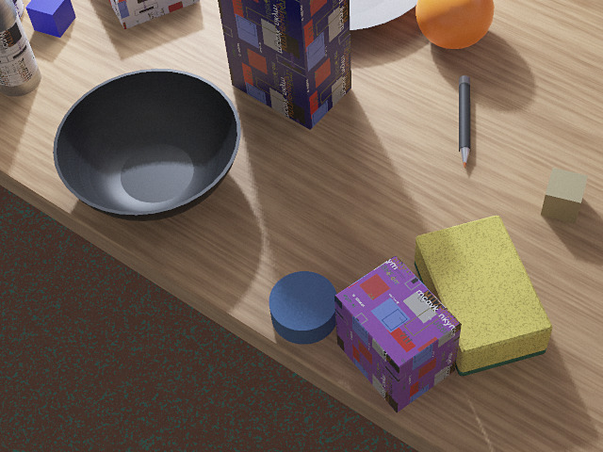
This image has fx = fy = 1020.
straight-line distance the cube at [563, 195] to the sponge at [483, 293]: 125 mm
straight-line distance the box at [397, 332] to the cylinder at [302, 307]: 104 mm
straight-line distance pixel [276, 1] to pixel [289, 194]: 171 mm
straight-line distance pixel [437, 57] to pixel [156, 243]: 328 mm
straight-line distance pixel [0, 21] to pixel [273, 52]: 248 mm
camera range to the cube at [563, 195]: 843 mm
